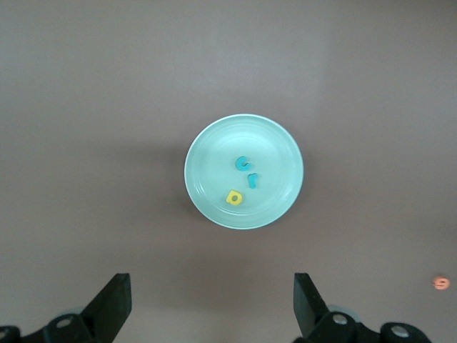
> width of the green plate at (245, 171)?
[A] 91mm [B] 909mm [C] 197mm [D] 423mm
[C] 197mm
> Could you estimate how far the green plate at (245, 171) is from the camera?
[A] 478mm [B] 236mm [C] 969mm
[A] 478mm
